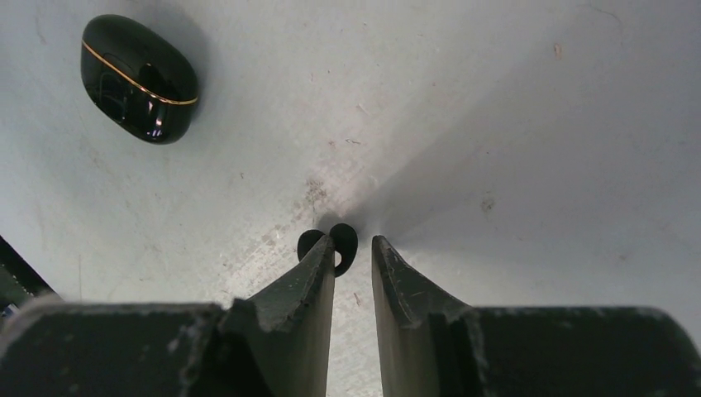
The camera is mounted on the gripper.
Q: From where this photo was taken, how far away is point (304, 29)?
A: approximately 13.0 cm
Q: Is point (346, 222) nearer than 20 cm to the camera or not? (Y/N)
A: Y
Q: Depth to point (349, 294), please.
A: approximately 17.2 cm
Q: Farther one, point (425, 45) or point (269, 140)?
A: point (269, 140)
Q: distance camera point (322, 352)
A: approximately 12.1 cm
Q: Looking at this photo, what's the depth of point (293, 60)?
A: approximately 13.7 cm
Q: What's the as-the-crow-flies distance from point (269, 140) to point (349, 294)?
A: approximately 8.2 cm
